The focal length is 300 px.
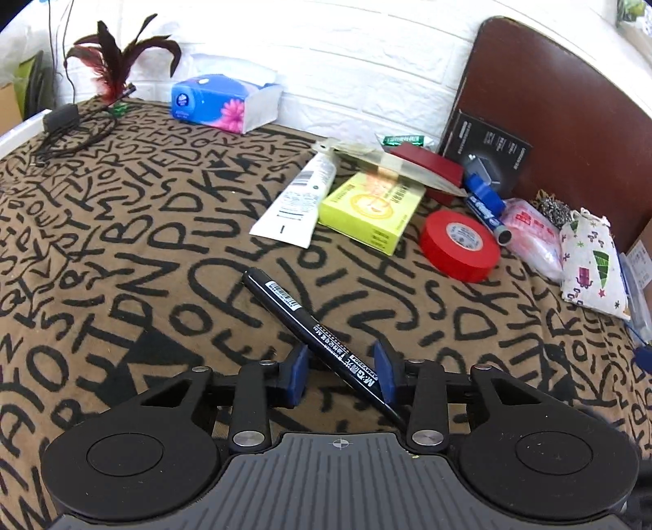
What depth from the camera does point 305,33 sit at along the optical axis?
33.1cm

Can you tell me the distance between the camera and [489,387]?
7.9 cm

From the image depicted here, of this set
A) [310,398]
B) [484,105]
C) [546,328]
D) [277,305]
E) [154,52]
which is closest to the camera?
[310,398]

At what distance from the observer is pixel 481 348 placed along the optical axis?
0.646 ft

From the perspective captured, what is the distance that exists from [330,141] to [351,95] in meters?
0.14

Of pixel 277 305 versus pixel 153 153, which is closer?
pixel 277 305

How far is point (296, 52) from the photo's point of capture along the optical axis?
1.160 ft

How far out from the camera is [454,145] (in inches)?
13.34

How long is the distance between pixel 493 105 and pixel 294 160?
10.68 inches

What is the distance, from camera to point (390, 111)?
384 millimetres

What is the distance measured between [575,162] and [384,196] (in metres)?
0.31

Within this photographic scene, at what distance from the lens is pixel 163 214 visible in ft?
0.74

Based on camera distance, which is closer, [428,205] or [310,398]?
[310,398]

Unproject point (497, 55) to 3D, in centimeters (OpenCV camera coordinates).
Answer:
(20.3, -27.9, 27.2)

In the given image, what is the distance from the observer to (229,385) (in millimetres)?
89

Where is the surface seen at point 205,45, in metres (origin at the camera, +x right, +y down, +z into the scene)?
(-0.220, -0.382, 0.362)

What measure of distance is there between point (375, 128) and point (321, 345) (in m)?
0.36

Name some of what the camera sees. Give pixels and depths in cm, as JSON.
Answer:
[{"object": "black marker", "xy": [314, 326], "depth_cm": 16.9}, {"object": "bench", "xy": [122, 245], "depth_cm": 19.4}]
